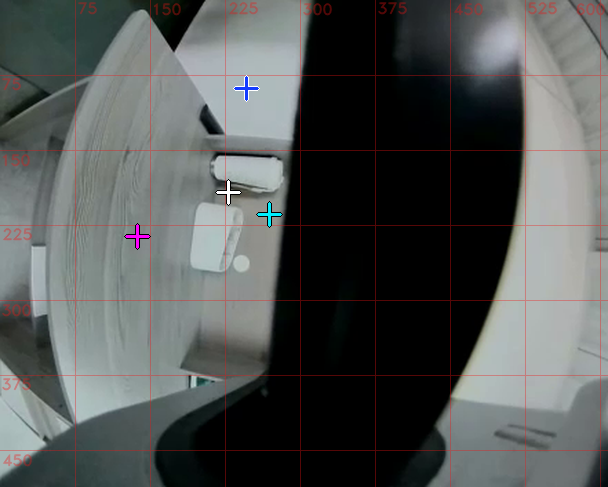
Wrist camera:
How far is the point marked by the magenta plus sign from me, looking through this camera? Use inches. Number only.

11.8

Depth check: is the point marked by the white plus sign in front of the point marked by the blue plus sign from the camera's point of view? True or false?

False.

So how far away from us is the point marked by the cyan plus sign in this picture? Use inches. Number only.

24.0

